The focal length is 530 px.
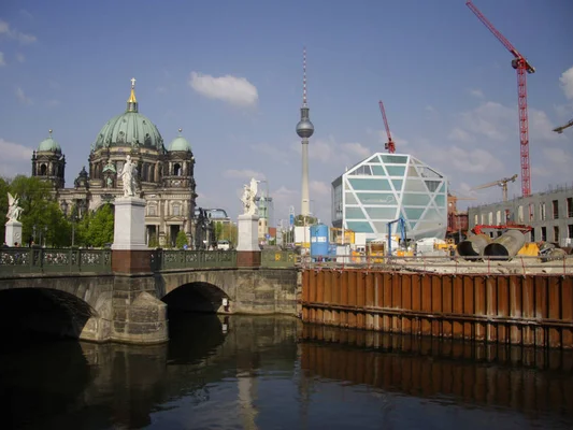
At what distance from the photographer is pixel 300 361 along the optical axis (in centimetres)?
2629

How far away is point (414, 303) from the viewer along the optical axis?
32.1 meters

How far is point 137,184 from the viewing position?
95.3ft

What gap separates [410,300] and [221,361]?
12532 millimetres

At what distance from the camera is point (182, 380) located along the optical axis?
22472 millimetres

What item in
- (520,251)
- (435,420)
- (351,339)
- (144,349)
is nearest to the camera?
(435,420)

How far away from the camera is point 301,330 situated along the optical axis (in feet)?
114

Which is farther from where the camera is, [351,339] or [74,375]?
[351,339]

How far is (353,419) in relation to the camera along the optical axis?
17879 mm

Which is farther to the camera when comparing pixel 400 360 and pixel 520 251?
pixel 520 251

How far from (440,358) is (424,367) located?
1884mm

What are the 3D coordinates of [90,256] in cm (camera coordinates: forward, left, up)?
(2636, 979, -207)

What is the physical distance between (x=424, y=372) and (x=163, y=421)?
12.0 meters

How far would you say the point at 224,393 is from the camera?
2080 cm

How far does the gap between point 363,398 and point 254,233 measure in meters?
21.2

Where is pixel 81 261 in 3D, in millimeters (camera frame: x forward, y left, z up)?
(25760, 10042, -2289)

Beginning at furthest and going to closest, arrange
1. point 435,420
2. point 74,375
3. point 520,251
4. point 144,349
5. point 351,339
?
point 520,251, point 351,339, point 144,349, point 74,375, point 435,420

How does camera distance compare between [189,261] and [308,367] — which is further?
[189,261]

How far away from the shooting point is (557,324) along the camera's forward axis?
89.0 feet

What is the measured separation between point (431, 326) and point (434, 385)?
9.64 meters

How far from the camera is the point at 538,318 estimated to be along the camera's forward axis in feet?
91.5

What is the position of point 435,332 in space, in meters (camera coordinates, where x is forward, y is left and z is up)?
(30.97, -8.66, -6.83)

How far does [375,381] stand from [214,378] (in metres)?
6.93
